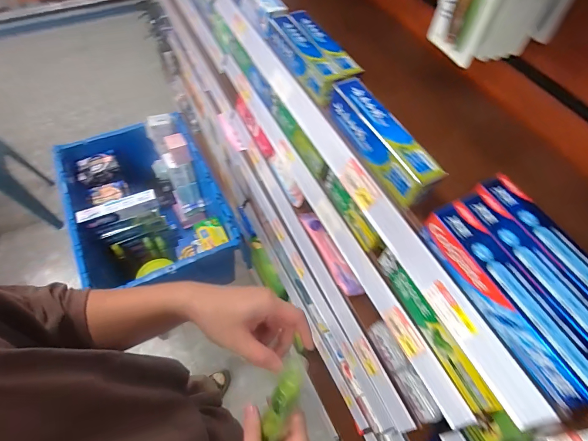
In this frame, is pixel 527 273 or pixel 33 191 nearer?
pixel 527 273

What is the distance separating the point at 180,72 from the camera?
2100mm

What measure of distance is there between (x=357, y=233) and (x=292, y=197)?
11.20 inches

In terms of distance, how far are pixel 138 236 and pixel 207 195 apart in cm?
29.7

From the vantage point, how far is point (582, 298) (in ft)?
1.06

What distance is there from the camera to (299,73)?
1.796 feet

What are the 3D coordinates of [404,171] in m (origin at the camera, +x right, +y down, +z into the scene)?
(0.131, -0.058, 0.399)

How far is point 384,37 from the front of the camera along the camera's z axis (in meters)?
0.79

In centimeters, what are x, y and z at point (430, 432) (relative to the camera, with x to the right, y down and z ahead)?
(29.0, 45.2, 71.4)

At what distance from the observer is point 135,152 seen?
1.30m

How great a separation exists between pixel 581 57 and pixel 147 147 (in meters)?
1.29

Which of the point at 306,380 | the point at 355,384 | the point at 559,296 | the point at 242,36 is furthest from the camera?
the point at 306,380

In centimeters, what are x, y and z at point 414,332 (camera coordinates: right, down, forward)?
(18.0, 16.6, 50.0)

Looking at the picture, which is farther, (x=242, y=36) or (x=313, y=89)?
(x=242, y=36)

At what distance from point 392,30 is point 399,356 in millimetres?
705

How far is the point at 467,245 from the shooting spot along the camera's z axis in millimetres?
347

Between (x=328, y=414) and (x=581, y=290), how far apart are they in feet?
4.26

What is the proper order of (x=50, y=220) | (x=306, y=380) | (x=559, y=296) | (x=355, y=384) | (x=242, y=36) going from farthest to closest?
(x=50, y=220) → (x=306, y=380) → (x=355, y=384) → (x=242, y=36) → (x=559, y=296)

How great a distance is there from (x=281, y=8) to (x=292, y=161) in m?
0.28

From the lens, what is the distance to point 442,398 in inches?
18.58

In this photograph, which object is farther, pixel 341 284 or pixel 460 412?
pixel 341 284

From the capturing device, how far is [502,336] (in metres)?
0.34

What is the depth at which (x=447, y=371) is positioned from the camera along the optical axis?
462 millimetres
